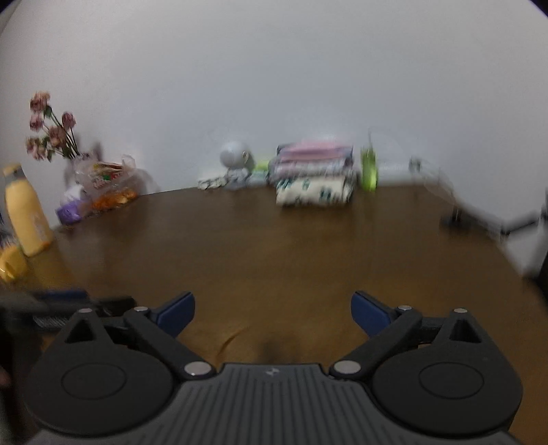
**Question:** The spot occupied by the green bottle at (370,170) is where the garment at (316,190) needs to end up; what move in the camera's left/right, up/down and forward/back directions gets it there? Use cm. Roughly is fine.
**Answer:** 14cm right, 6cm up, 7cm forward.

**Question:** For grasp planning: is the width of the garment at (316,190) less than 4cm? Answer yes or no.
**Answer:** No.

